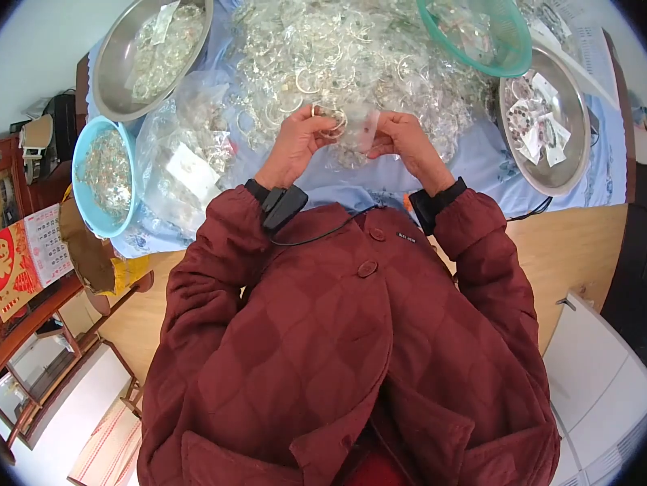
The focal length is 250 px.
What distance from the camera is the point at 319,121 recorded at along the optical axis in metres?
0.322

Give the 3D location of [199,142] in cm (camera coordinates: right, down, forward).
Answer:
(-26.2, -21.3, 44.6)

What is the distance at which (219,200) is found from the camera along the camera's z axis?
1.025 ft

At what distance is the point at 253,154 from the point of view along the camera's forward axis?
1.587 feet

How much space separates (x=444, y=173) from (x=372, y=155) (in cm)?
11.7

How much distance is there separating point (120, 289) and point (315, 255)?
3.608 ft

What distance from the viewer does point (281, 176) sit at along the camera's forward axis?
32.8 cm

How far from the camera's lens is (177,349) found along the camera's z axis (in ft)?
0.649

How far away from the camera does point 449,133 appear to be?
16.76 inches

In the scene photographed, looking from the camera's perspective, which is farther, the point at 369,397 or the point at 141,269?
the point at 141,269

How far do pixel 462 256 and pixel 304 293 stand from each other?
211mm

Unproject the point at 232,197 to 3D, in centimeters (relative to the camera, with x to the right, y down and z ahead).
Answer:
(-12.0, -6.0, 31.0)

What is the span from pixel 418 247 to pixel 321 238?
0.135 meters

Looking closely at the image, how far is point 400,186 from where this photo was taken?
500 millimetres

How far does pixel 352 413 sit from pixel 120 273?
111.6cm

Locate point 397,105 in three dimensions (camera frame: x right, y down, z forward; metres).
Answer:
(0.139, -0.254, 0.397)

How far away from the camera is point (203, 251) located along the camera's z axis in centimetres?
30.7

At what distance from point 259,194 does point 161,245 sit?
0.464 metres

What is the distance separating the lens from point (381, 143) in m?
0.352
